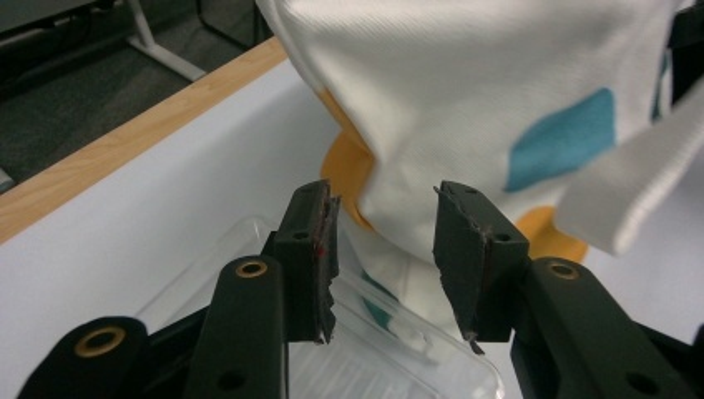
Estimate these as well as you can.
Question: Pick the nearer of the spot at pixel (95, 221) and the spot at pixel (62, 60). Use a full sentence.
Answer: Of the two, the spot at pixel (95, 221) and the spot at pixel (62, 60), the one nearest the camera is the spot at pixel (95, 221).

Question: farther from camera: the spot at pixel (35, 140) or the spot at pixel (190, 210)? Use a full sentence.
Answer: Of the spot at pixel (35, 140) and the spot at pixel (190, 210), the one with the larger depth is the spot at pixel (35, 140).

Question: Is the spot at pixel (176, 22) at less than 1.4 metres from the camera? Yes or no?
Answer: no

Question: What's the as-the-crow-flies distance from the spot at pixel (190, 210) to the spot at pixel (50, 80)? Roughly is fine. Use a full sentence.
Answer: A string stretched from the spot at pixel (190, 210) to the spot at pixel (50, 80) would measure 1.6 metres.

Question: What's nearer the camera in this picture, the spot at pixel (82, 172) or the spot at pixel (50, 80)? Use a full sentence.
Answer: Comparing the spot at pixel (82, 172) with the spot at pixel (50, 80), the nearer to the camera is the spot at pixel (82, 172).

